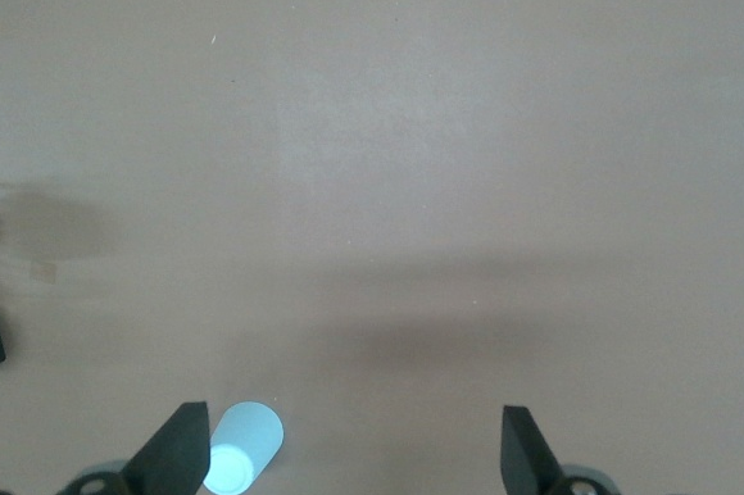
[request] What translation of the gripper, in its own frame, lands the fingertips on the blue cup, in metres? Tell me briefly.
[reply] 0.139 metres to the left, 0.193 metres down and 0.321 metres forward to get there.
